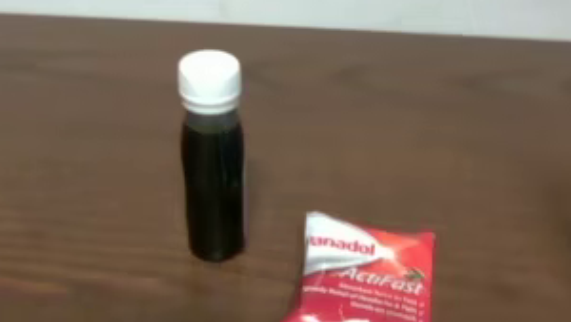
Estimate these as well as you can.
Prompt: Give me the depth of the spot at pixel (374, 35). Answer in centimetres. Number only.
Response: 60.2

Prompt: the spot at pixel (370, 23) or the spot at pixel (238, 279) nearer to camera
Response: spot at pixel (238, 279)

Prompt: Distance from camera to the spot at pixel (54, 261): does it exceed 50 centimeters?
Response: no

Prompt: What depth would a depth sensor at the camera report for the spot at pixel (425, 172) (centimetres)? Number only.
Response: 42.1

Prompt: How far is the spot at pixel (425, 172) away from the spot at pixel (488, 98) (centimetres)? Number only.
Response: 13.1

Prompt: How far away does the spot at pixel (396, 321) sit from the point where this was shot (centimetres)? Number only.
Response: 27.4

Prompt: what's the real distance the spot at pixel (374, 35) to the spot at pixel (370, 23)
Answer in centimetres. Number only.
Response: 1.3

